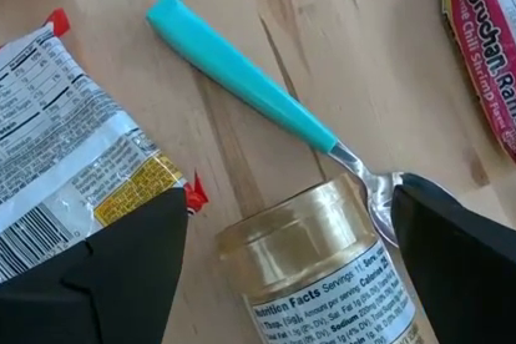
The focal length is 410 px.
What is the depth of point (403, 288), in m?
0.15
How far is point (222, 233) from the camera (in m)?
0.15
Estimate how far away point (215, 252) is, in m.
0.18
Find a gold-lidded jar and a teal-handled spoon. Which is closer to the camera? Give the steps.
Gold-lidded jar: pixel (324, 273), depth ≈ 13.4 cm
Teal-handled spoon: pixel (261, 86), depth ≈ 19.5 cm
Comparison: 13.4 < 19.5
Closer to the camera: gold-lidded jar
